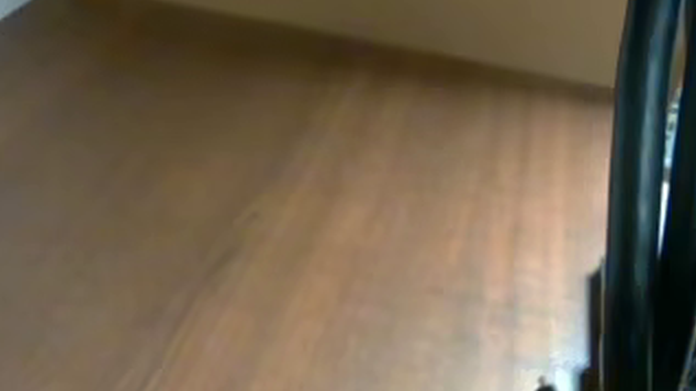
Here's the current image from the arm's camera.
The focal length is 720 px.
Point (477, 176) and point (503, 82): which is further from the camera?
I think point (503, 82).
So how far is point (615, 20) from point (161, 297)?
Somewhere around 61.9 cm.
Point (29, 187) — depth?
70.3 cm from the camera.
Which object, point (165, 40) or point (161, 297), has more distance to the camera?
Farther: point (165, 40)
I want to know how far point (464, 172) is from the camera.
Somewhere near 75.5 cm.
